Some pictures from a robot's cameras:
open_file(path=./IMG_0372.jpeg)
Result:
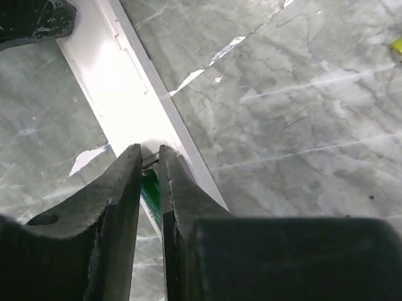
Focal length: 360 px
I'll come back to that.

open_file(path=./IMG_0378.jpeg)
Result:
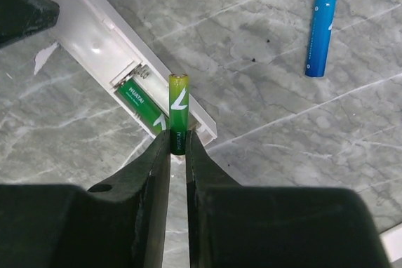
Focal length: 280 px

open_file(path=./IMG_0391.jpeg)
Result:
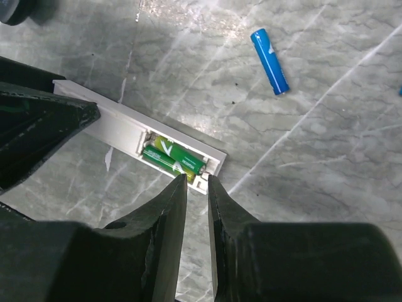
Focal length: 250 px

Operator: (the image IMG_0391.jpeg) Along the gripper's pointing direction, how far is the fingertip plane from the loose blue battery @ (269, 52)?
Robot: 0.067 m
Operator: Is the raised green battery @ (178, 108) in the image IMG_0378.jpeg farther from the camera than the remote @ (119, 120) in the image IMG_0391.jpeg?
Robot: No
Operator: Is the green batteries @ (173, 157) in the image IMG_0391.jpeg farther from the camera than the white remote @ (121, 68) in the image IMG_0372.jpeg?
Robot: Yes
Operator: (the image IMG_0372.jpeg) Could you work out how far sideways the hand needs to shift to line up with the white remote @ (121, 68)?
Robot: Left: 0.012 m
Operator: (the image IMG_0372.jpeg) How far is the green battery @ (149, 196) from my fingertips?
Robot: 0.019 m
